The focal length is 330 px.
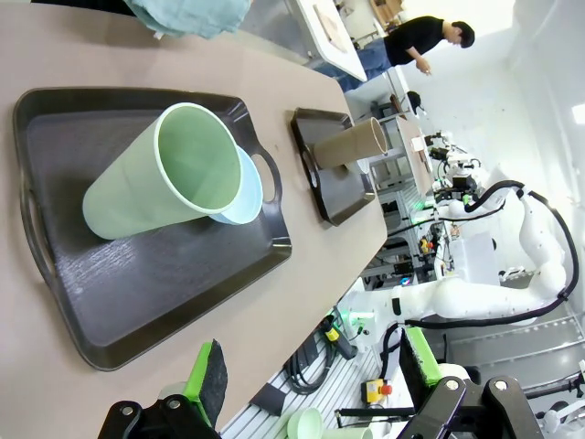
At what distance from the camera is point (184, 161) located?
0.941 ft

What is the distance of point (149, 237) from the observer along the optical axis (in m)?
0.354

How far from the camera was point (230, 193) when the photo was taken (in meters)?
0.255

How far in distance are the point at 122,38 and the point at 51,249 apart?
298 mm

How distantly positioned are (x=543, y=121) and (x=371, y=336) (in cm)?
469.1

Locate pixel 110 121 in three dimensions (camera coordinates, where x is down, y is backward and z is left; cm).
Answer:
(-13.7, -32.6, 21.9)

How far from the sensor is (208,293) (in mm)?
412

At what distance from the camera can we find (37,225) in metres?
0.235

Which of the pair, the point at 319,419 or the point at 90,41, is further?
the point at 319,419

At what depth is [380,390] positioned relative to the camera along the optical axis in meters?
1.091

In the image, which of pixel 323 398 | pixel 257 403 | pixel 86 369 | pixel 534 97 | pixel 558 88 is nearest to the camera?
pixel 86 369

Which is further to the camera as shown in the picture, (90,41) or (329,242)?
(329,242)

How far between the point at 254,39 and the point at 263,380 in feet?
9.169

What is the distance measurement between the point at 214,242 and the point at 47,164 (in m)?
0.245

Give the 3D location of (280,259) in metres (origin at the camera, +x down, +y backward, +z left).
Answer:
(0.035, -0.548, 0.030)

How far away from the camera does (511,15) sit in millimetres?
3284

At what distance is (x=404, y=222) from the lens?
2549mm

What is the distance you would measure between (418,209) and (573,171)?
3.084 metres

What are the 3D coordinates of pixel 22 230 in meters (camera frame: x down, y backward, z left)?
(-0.007, -0.227, 0.251)

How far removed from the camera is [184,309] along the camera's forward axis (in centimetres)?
37.0

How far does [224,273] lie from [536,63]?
17.281 ft

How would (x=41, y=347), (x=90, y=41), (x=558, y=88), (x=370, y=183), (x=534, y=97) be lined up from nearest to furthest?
1. (x=41, y=347)
2. (x=90, y=41)
3. (x=370, y=183)
4. (x=558, y=88)
5. (x=534, y=97)

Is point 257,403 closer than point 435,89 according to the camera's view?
Yes
